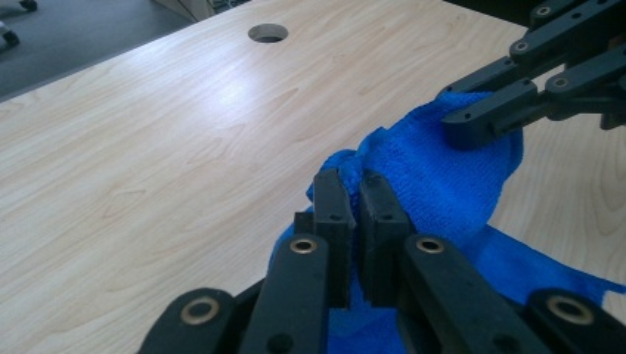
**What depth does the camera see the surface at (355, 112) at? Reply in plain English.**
About 30.2cm from the camera.

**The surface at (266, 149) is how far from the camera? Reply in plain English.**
26.7cm, roughly.

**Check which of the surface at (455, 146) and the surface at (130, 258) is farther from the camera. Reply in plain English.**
I think the surface at (130, 258).

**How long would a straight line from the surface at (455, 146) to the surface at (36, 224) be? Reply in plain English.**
They're about 26.7cm apart.

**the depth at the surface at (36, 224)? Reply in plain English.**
Approximately 21.5cm.

